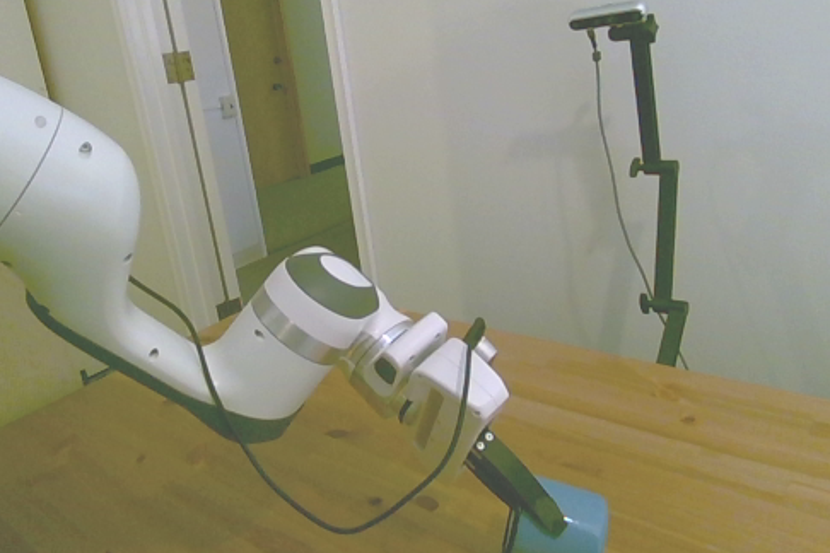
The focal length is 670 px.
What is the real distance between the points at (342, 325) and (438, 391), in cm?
10.1
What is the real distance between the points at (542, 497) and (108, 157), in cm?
44.3
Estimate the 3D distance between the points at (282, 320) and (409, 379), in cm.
12.1
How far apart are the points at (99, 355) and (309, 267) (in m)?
0.17
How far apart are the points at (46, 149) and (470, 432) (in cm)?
38.9
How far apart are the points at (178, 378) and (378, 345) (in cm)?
17.9
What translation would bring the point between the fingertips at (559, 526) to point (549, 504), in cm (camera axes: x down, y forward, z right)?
-1.9, 0.0, -0.9
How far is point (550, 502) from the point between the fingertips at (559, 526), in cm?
2.1
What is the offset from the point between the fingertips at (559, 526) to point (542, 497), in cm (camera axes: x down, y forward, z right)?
-2.4, 0.1, -1.4
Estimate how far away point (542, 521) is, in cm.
56.8
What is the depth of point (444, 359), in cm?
55.8
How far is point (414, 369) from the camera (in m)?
0.56
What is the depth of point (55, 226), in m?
0.43
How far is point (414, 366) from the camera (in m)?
0.56
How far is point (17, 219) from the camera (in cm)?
41.6
